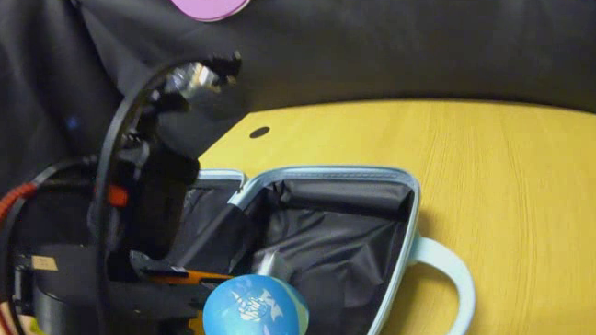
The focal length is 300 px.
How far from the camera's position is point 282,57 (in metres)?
0.663

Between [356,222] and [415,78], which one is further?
[415,78]

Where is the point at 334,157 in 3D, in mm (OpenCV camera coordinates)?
(67, -21, 541)

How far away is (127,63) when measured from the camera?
0.790m

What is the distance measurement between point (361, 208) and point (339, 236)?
0.165 feet

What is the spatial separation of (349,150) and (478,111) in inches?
12.02

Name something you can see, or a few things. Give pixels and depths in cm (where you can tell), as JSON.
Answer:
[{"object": "pale blue handle", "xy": [466, 303]}, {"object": "suitcase", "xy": [395, 187], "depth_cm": 33.1}, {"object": "blue bottle", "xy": [255, 329]}, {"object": "case", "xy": [338, 258], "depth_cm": 34.1}]

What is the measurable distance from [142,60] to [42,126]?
0.376m

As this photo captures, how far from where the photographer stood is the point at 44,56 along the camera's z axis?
517mm

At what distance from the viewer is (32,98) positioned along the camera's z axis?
0.547 metres

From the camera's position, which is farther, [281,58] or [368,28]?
[281,58]

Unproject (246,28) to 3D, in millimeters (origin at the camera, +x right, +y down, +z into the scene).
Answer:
(-108, -384, 629)

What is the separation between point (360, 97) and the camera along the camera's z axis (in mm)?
680

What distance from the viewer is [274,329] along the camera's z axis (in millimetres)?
76

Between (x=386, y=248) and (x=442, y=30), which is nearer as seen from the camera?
(x=386, y=248)

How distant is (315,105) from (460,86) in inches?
14.58

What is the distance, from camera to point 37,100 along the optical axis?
21.89 inches

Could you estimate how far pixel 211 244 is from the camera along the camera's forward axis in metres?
0.329
